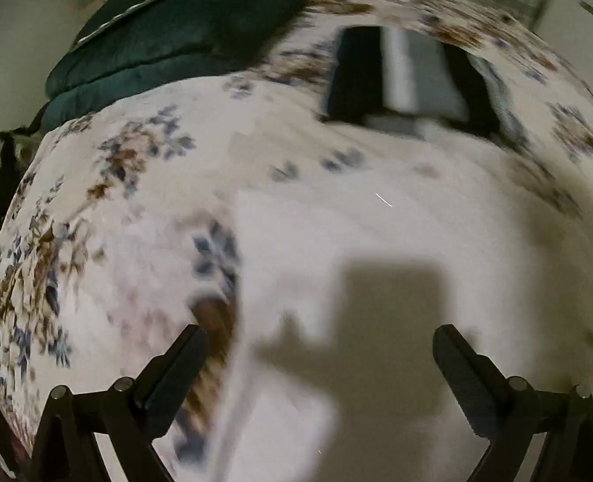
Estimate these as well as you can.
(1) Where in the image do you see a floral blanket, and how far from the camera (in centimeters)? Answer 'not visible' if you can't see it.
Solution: (110, 229), 30.2 cm
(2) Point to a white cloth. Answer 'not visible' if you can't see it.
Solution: (406, 256)
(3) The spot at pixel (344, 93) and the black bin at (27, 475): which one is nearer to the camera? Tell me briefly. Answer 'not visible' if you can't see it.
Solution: not visible
